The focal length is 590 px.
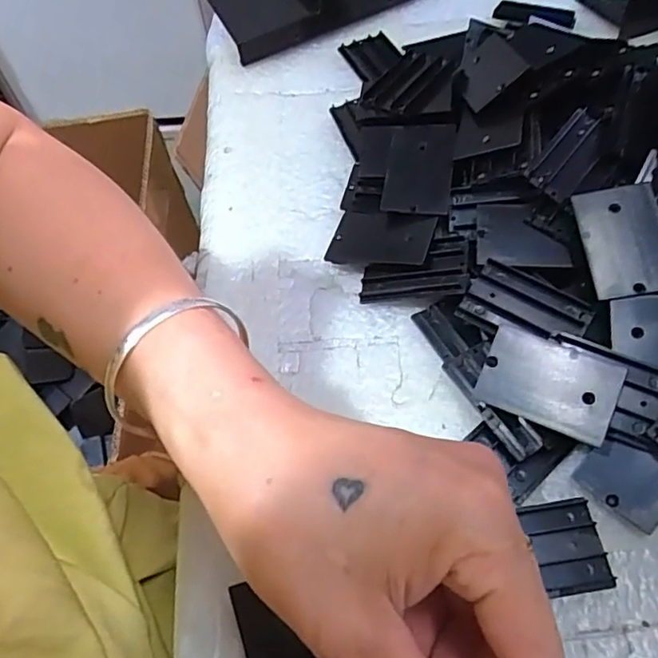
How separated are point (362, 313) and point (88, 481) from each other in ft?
0.512

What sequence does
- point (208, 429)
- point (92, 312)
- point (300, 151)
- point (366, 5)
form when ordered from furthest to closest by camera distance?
1. point (366, 5)
2. point (300, 151)
3. point (92, 312)
4. point (208, 429)

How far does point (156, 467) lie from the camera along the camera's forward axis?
0.444 m

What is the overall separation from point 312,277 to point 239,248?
0.047m

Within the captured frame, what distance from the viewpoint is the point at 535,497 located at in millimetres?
255

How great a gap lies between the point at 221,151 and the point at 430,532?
0.977 ft

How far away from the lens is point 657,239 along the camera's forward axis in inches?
10.73

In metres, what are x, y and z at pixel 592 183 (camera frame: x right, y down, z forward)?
(0.131, -0.072, 0.294)

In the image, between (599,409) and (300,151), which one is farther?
(300,151)

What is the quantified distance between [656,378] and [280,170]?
0.767 feet

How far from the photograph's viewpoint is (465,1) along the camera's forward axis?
0.430 meters

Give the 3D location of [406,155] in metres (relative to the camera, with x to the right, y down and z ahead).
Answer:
(0.043, -0.098, 0.335)

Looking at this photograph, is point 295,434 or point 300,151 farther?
point 300,151

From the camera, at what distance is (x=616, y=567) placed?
0.237 metres

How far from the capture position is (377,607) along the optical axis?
15.5cm

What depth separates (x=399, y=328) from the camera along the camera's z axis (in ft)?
0.994

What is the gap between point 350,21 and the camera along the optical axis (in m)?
0.438

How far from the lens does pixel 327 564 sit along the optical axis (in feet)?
0.501

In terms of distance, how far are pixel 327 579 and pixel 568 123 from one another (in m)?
0.260

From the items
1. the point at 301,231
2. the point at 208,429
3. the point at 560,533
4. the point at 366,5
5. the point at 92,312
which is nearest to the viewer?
the point at 208,429

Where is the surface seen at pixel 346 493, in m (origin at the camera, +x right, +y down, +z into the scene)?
(0.004, 0.043, 0.155)

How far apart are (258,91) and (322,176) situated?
0.091m

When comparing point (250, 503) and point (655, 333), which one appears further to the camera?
point (655, 333)
